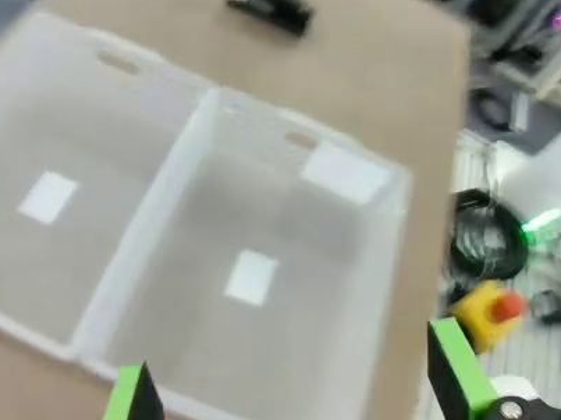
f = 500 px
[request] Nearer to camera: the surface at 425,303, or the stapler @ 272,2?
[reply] the surface at 425,303
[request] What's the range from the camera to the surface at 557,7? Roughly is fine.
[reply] about 2.22 m
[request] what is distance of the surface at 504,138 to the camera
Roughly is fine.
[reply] about 2.15 m
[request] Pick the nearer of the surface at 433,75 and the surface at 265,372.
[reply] the surface at 265,372
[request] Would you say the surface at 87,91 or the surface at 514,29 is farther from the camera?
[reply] the surface at 514,29
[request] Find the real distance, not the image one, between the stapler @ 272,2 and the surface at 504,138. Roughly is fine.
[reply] about 1.83 m
